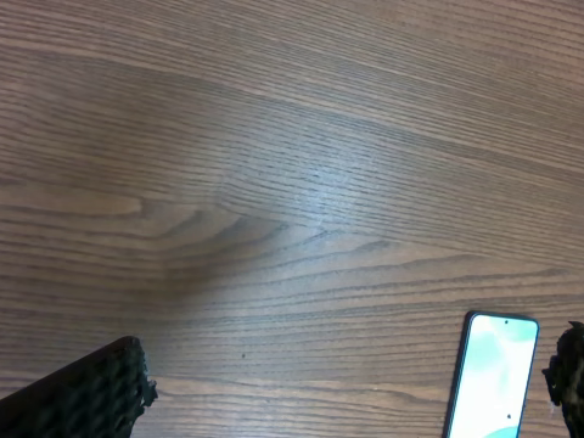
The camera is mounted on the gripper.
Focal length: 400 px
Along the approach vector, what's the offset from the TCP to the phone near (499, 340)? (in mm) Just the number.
200
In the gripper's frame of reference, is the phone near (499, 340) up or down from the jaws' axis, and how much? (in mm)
180 down
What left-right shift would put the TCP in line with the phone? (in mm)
144 to the right
